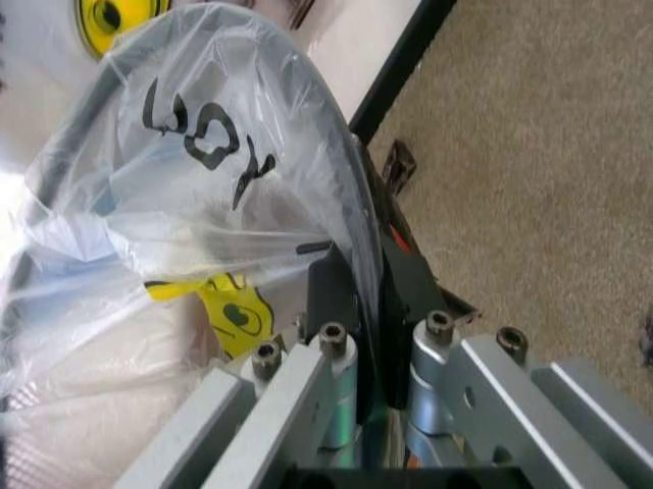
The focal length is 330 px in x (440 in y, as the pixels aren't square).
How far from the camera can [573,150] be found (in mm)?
348

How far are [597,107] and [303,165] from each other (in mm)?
370

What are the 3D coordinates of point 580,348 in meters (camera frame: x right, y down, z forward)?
(0.256, 0.075, 0.326)

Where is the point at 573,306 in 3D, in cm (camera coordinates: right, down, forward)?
(25.6, 4.4, 33.4)

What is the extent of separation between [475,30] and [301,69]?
0.412 meters

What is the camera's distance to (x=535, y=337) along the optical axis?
35.3 centimetres

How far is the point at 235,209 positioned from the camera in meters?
0.144

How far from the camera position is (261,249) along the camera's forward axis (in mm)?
141

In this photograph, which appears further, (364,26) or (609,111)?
(364,26)

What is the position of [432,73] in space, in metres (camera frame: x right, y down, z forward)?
(0.156, -0.187, 0.472)

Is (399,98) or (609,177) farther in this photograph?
(399,98)

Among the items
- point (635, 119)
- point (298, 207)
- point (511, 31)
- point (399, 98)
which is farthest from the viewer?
point (399, 98)

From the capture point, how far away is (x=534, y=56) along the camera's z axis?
0.382 metres

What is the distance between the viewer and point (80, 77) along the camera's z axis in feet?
0.997

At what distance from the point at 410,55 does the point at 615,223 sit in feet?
0.970

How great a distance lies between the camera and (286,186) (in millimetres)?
133

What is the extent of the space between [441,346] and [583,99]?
383 mm

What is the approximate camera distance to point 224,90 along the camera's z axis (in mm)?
137

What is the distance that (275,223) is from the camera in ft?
0.457

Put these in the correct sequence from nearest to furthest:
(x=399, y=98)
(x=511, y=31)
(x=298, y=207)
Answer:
1. (x=298, y=207)
2. (x=511, y=31)
3. (x=399, y=98)

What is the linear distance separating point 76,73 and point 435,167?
414mm

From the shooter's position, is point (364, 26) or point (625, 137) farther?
point (364, 26)

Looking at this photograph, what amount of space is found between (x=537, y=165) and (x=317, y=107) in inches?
13.85
